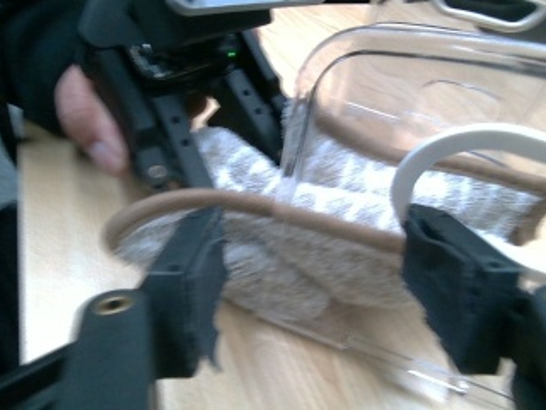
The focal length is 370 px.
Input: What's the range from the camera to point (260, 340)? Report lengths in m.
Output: approximately 0.180 meters
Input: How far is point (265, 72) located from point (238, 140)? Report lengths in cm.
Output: approximately 3.5 centimeters
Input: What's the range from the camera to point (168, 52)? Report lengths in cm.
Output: approximately 15.1 centimeters
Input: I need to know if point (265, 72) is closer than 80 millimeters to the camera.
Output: no
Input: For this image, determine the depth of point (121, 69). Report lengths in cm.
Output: approximately 14.7 centimeters
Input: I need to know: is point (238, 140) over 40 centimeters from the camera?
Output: no
